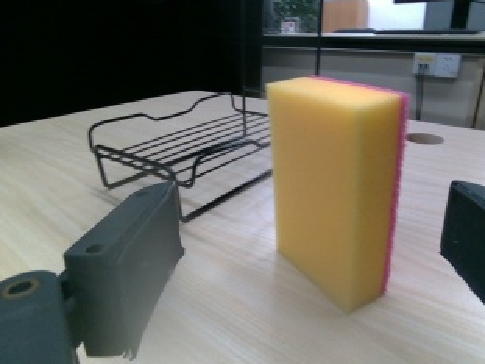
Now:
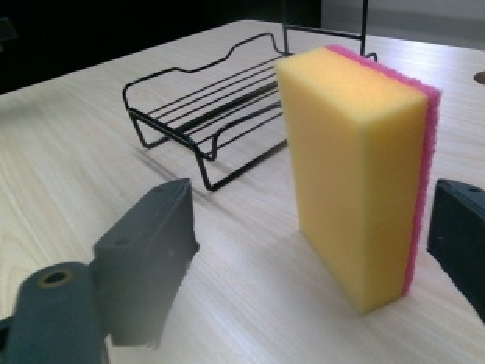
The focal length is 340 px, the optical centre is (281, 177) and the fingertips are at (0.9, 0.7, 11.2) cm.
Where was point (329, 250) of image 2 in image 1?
[313, 255]
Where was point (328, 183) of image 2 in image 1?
[317, 180]
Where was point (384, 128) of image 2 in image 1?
[373, 116]
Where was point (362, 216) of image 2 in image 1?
[353, 199]
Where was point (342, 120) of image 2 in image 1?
[337, 111]
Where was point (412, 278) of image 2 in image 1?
[388, 276]
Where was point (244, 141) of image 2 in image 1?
[209, 182]
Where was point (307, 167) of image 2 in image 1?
[294, 174]
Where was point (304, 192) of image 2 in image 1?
[287, 203]
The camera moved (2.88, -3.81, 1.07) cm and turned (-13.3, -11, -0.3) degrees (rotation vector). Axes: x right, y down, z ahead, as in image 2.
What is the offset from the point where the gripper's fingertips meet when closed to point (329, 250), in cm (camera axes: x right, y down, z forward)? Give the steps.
Same point in image 1: (313, 255)
Lens distortion: small
With the camera's turn undone = (313, 255) rotated by (13.3, 11, 0.3) degrees = (379, 176)
Shift in y = 176 − 250 = -74 px
Pixels from centre = 176 − 177 = -1 px
Depth = (focal length × move down − pixels from centre × move ahead) ÷ shift = (340 × (-3.81) − (-1) × 1.07) ÷ (-74) = (-1295.4 − (-1.07)) ÷ (-74) = -1294.33 ÷ (-74) = 17.5 cm
Right of the camera = (x − centre x) × depth ÷ focal length = (329 − 281) × 17.5 ÷ 340 = 2.5 cm
Down from the camera = (y − centre y) × depth ÷ focal length = (250 − 177) × 17.5 ÷ 340 = 3.8 cm
From the fingertips = (right, down, depth) − fingertips = (2.5, 3.8, 17.5) − (0.9, 0.7, 11.2) = (1.6, 3.1, 6.3) cm
Would the fingertips close on that exact spot? no
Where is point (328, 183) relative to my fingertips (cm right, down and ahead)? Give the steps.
Same point in image 1: (317, 180)
Lens distortion: small
With the camera's turn undone = (317, 180) rotated by (13.3, 11, 0.3) degrees = (388, 98)
Shift in y = 98 − 183 = -85 px
Pixels from centre = 98 − 177 = -79 px
Depth = (focal length × move down − pixels from centre × move ahead) ÷ shift = (340 × (-3.81) − (-79) × 1.07) ÷ (-85) = (-1295.4 − (-84.53)) ÷ (-85) = -1210.87 ÷ (-85) = 14.2 cm
Right of the camera = (x − centre x) × depth ÷ focal length = (328 − 281) × 14.2 ÷ 340 = 2.0 cm
Down from the camera = (y − centre y) × depth ÷ focal length = (183 − 177) × 14.2 ÷ 340 = 0.3 cm
From the fingertips = (right, down, depth) − fingertips = (2.0, 0.3, 14.2) − (0.9, 0.7, 11.2) = (1.1, -0.4, 3.0) cm
Would the fingertips close on that exact spot? no
